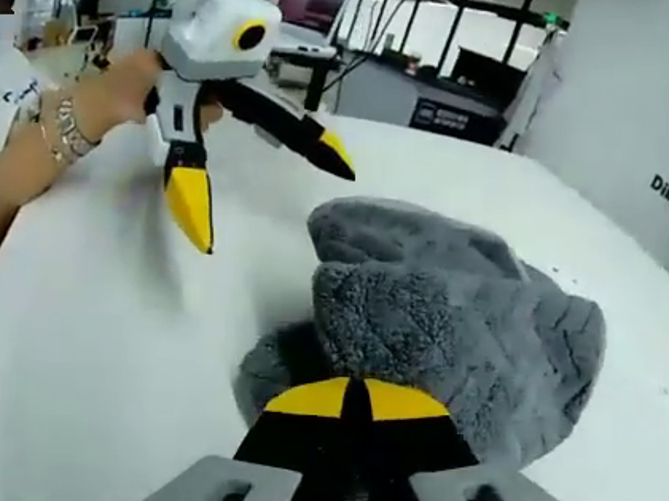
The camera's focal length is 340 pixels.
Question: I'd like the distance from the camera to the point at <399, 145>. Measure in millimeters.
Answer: 585 millimeters.

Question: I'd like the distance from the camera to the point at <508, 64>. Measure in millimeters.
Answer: 2965 millimeters.

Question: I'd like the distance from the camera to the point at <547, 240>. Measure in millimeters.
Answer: 447 millimeters.

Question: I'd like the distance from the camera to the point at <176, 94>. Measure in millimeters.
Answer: 196 millimeters.

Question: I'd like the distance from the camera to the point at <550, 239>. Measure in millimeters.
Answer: 455 millimeters.

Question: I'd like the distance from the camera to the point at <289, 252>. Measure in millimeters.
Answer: 274 millimeters.

